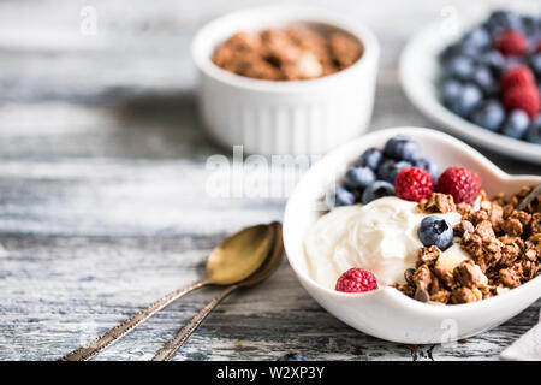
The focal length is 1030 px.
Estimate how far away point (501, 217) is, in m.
0.416
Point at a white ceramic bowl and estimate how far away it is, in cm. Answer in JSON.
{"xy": [284, 101], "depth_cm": 50.0}
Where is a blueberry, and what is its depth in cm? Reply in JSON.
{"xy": [435, 232], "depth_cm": 39.6}
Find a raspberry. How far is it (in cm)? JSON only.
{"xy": [459, 184], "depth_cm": 41.8}
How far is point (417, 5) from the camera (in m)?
0.669
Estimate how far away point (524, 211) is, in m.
0.419
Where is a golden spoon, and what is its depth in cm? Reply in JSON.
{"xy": [218, 272], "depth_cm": 43.9}
